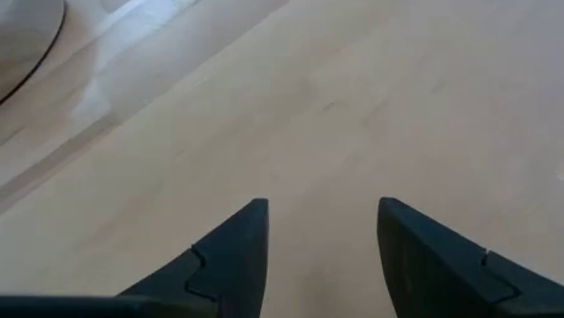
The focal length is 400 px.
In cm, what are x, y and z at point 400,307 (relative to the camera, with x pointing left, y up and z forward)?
(-2.6, -3.3, 9.1)

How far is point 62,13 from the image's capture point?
0.856ft

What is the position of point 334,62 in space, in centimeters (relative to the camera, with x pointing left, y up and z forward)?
(-2.3, 4.3, 17.7)

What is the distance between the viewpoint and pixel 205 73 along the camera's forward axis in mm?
196

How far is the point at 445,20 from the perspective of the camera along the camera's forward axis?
0.172 metres

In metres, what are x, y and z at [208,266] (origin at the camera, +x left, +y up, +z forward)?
(0.013, -0.018, 0.069)

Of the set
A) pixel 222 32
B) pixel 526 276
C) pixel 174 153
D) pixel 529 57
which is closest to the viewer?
pixel 526 276

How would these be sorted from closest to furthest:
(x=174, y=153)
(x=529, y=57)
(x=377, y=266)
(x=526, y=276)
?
(x=526, y=276) → (x=377, y=266) → (x=529, y=57) → (x=174, y=153)

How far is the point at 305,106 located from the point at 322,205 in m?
0.046

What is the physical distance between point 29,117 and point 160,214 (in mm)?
115

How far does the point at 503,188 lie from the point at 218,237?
0.323ft

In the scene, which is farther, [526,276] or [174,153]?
[174,153]

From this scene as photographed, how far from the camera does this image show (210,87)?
0.190 m

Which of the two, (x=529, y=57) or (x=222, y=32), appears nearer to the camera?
(x=529, y=57)

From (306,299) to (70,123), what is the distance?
15.3cm

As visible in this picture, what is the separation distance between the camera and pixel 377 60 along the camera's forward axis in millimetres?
171

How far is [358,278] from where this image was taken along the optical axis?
0.129 m

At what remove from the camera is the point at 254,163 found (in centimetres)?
16.2

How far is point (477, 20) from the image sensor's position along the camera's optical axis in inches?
6.56

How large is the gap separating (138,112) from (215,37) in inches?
2.18

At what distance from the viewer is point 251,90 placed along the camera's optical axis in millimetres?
182

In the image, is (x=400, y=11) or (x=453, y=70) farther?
(x=400, y=11)

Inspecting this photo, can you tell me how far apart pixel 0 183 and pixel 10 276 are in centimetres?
5.5
